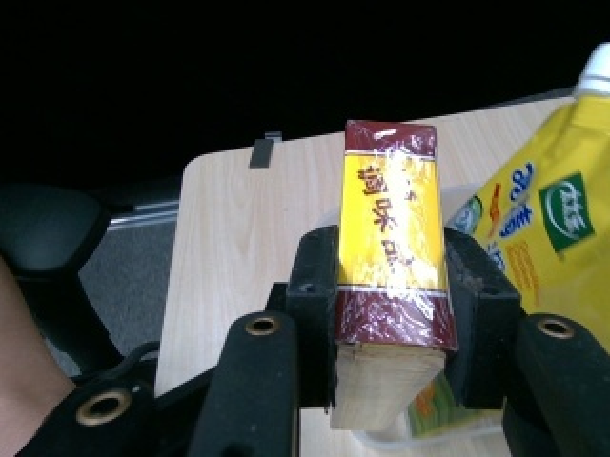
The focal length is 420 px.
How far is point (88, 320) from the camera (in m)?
0.480
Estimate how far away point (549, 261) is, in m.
0.171
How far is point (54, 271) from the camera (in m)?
0.329
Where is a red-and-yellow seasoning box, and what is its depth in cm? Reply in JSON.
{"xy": [391, 307], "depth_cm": 8.2}
